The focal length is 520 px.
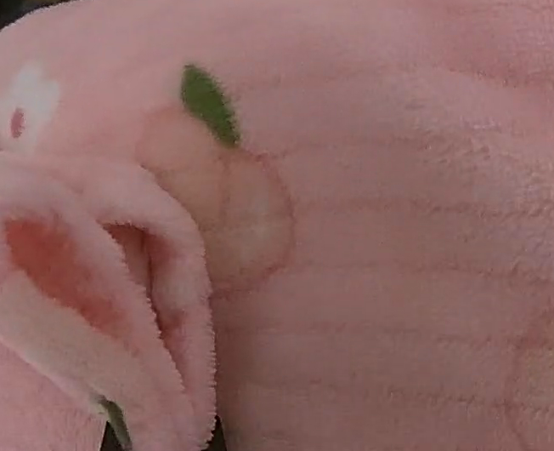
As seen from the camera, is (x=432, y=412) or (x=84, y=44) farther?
(x=84, y=44)

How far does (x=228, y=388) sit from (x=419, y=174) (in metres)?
0.061

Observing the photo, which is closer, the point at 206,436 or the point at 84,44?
the point at 206,436

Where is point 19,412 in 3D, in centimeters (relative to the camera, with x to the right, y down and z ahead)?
(-6.8, 5.0, 12.2)

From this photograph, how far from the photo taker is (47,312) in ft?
0.321

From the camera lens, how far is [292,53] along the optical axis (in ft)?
0.365

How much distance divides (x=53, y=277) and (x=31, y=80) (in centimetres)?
7.8

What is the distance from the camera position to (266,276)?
115 millimetres

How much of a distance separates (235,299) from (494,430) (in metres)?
0.064

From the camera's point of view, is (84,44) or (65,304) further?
(84,44)

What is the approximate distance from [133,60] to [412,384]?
104mm

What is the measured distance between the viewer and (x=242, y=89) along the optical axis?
0.116 meters

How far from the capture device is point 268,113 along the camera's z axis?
114 mm

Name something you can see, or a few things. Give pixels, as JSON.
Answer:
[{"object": "pink fleece", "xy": [444, 248]}]

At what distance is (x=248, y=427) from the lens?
109 millimetres

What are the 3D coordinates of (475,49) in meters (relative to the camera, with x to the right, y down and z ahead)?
(0.043, -0.036, 0.099)

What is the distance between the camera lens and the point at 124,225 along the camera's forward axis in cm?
11.5

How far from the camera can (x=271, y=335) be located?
11.2cm
